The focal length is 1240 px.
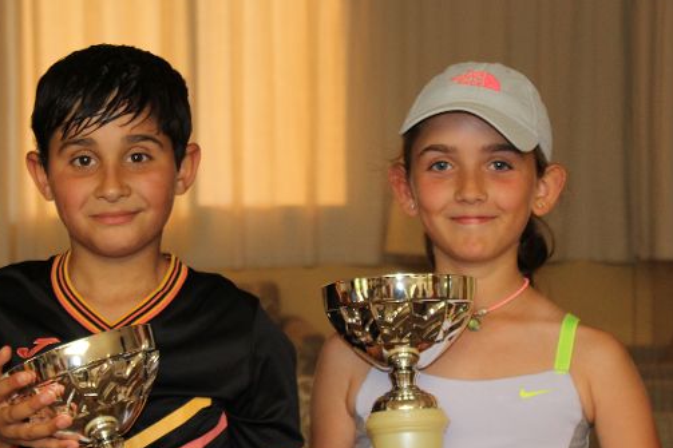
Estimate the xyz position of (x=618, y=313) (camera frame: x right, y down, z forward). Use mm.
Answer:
(1491, 475, 6640)

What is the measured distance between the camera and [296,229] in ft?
20.9

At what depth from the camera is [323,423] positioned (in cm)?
161

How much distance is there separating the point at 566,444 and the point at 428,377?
0.19 m

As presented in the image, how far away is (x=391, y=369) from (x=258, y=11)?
508cm

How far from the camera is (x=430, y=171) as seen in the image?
1.61m

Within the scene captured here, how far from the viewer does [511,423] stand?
153 centimetres

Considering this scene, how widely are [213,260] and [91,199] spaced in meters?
4.90

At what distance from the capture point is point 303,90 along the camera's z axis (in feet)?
20.8

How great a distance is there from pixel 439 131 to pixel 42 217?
4946 mm

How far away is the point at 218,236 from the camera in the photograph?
6.30m

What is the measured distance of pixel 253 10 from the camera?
635cm

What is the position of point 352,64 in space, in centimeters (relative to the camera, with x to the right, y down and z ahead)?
(8, -81, 636)

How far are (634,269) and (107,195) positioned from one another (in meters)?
5.50

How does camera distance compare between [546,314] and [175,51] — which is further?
[175,51]

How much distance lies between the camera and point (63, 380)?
3.89 feet

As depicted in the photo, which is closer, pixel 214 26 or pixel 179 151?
pixel 179 151

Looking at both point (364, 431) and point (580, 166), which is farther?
point (580, 166)

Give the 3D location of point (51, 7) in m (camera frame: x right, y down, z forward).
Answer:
(-1.44, -1.10, 6.29)

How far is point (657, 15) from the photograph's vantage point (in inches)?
233

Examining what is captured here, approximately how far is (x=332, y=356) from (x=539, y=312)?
28 cm
